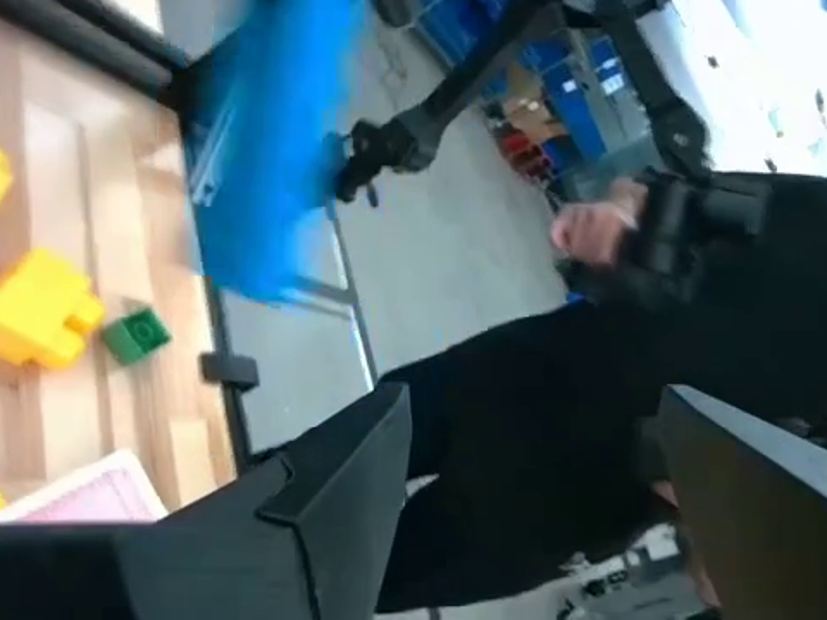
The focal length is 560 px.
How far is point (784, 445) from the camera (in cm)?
7.7
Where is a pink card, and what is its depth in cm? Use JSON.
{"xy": [105, 493], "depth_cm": 34.7}
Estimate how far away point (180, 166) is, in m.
0.548
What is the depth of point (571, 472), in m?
0.723
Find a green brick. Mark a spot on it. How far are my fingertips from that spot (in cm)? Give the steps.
Where the fingertips would meet: at (542, 412), depth ~ 11.0 cm
Green brick: at (133, 334), depth ~ 40.4 cm
Ahead = object depth - fingertip depth = 40.4 - 11.0 = 29.4 cm
Right of the fingertips ~ -27.1 cm
Down from the fingertips ~ -0.5 cm
Total distance = sqrt(ahead**2 + right**2 + down**2) = sqrt(29.4**2 + (-27.1)**2 + (-0.5)**2) = 40.0 cm
